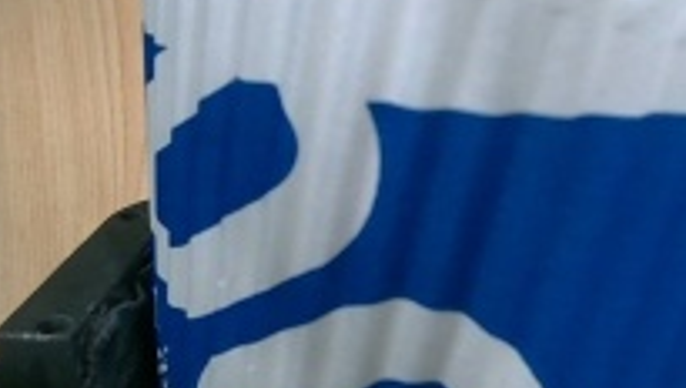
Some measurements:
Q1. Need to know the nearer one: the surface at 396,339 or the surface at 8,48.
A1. the surface at 396,339

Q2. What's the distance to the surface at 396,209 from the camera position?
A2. roughly 47 mm

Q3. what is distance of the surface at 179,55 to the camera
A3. roughly 54 mm

